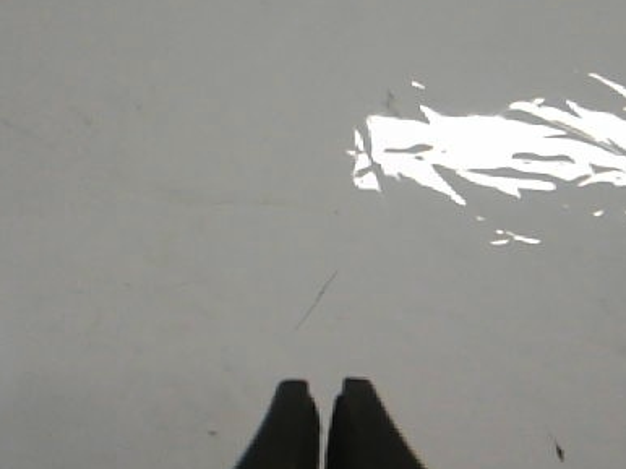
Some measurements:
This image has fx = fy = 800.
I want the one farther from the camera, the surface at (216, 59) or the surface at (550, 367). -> The surface at (216, 59).
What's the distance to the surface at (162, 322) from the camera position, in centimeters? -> 20.0cm.
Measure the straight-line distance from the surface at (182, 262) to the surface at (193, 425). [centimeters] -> 4.1cm.
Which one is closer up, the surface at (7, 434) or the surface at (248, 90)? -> The surface at (7, 434).
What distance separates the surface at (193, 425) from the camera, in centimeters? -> 19.2cm.
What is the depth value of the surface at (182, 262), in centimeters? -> 20.5cm.
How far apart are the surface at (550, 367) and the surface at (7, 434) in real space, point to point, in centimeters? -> 13.0cm.
